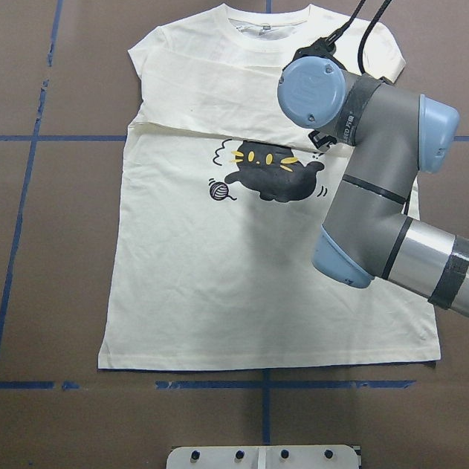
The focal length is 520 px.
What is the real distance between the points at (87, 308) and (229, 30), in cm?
54.9
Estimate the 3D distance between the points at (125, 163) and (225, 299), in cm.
29.1
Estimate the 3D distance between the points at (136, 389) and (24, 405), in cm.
15.7
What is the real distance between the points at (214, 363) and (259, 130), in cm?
38.8
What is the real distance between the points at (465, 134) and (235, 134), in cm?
40.0
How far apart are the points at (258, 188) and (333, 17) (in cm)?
37.5
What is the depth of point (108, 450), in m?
0.727
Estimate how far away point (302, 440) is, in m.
0.730
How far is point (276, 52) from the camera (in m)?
0.960
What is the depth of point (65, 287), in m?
0.801
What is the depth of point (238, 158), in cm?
88.1
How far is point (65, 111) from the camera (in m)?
0.912
